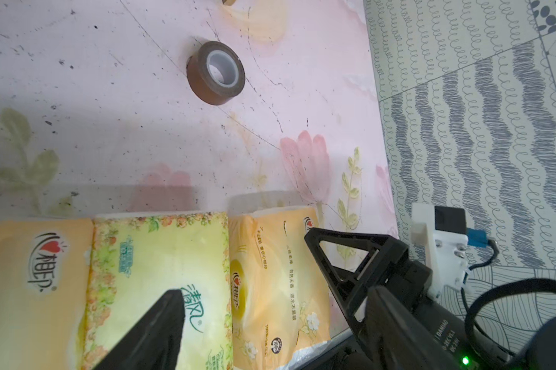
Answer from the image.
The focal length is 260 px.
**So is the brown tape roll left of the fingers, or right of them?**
left

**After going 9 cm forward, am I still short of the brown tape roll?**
yes

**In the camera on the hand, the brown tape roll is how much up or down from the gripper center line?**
4.8 cm up

